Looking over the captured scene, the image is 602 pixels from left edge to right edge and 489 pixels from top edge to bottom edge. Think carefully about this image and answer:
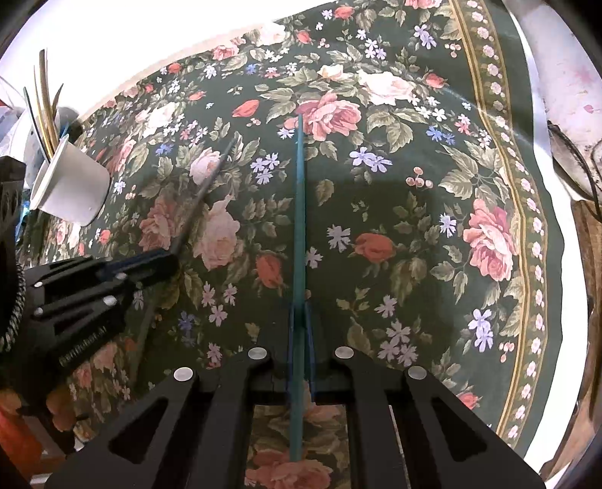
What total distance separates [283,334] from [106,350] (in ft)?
0.692

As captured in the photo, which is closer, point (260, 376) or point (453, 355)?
point (260, 376)

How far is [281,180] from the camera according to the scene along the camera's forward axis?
15.5 centimetres

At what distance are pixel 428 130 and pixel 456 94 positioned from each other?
75 millimetres

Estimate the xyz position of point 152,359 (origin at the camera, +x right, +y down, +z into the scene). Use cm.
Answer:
(-12.0, 9.3, 14.5)

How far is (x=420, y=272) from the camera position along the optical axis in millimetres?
125

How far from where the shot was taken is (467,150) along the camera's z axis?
14.2cm

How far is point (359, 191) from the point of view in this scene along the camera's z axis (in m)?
0.142

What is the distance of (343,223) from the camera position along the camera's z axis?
0.449 ft

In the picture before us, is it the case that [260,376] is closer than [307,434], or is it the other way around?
[260,376]

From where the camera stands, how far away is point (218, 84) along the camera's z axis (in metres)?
0.217

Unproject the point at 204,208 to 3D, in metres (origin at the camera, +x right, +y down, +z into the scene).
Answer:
(-0.074, -0.028, 0.168)

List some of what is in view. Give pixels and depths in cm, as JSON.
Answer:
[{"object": "tablecloth", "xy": [416, 234], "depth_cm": 13.1}]

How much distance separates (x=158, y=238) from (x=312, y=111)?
17.0 centimetres

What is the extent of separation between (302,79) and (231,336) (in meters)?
0.234

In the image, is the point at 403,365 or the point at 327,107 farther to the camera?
the point at 327,107

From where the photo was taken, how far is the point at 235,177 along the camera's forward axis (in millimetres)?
167

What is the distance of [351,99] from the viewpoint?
0.572 ft
